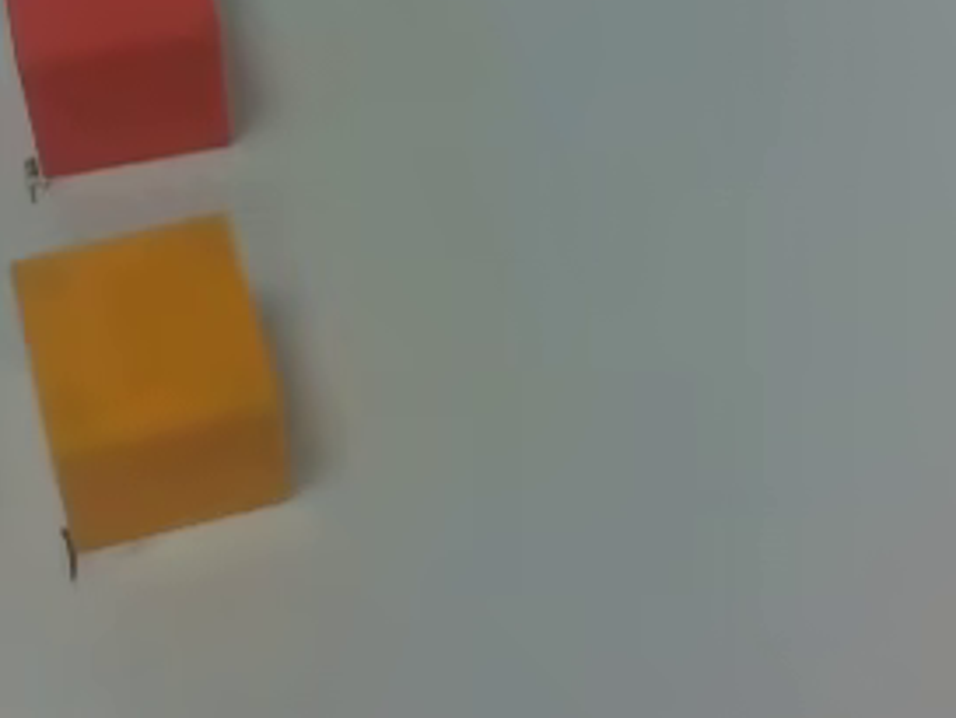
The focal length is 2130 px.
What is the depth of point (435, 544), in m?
0.396
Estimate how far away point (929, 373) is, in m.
0.416
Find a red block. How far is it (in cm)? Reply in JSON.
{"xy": [106, 26], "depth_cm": 41.6}
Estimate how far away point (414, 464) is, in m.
0.407
